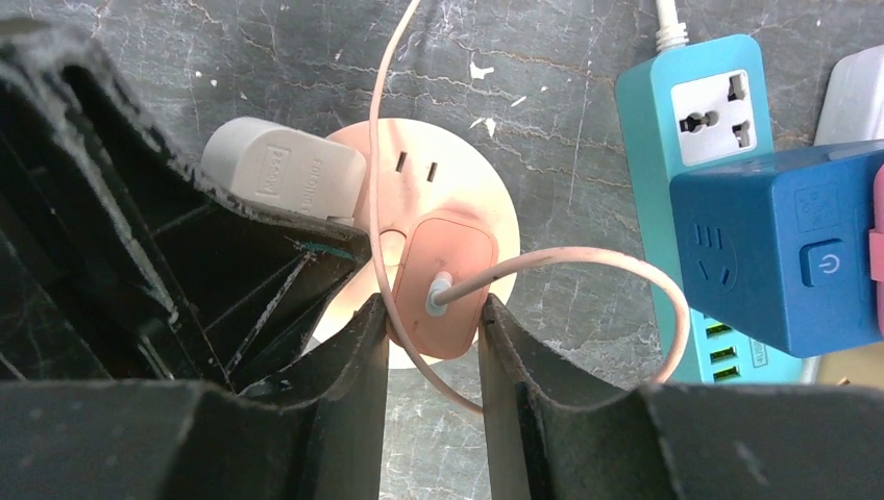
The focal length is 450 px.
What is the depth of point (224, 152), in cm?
12.7
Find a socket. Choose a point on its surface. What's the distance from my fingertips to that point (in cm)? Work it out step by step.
Where the fingertips would meet: pixel (435, 302), depth ≈ 15.0 cm
Socket: pixel (713, 98), depth ≈ 18.5 cm
Ahead = object depth - fingertip depth = 18.5 - 15.0 = 3.5 cm
Right of the fingertips ≈ 11.5 cm
Down from the fingertips ≈ -8.0 cm
Distance = sqrt(ahead^2 + right^2 + down^2) = sqrt(3.5^2 + 11.5^2 + (-8.0)^2) = 14.4 cm
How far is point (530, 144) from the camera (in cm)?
21.2
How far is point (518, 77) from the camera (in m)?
0.207
